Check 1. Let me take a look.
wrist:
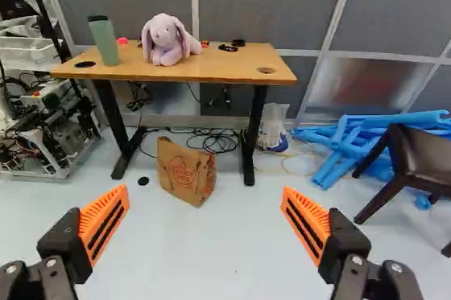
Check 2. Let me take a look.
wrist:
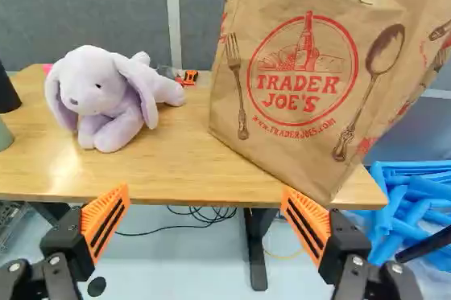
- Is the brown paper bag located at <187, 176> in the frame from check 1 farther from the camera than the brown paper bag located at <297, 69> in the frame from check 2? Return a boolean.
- True
